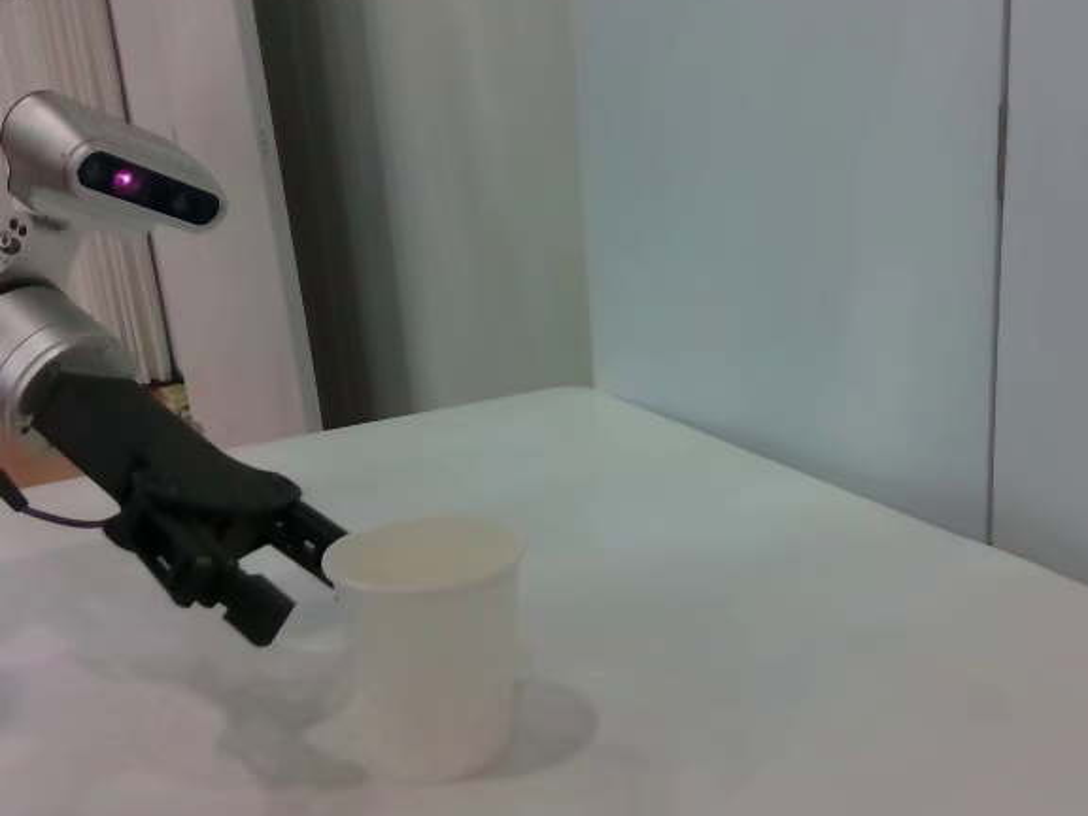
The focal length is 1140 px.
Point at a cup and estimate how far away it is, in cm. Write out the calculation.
Pixel: (425, 667)
Edge pixels: (424, 520), (424, 779)
Size in the image = 779 - 520 = 259 px
Physical size: about 10.0 cm
Distance = focal length * physical size / size in the image = 1140 * 10.0 / 259 = 44.0 cm
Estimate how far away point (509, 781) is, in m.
0.429
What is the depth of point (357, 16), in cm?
154.8
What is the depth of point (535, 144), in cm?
122.8
